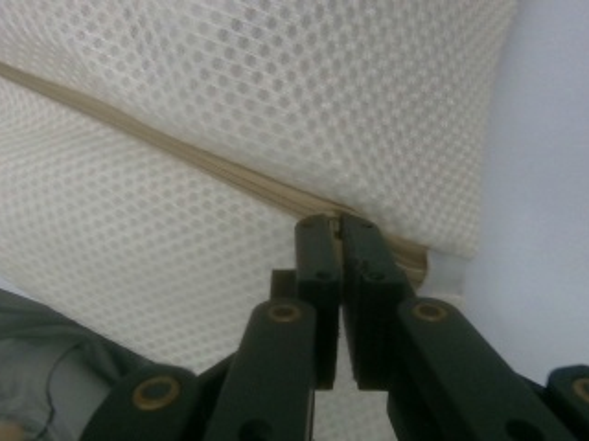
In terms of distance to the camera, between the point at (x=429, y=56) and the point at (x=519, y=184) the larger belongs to the point at (x=519, y=184).
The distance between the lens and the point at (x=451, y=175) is 4 in.
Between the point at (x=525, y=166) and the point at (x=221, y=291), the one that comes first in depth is the point at (x=221, y=291).
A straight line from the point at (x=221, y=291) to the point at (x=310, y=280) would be 2 in long.
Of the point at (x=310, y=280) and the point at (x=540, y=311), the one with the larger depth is the point at (x=540, y=311).
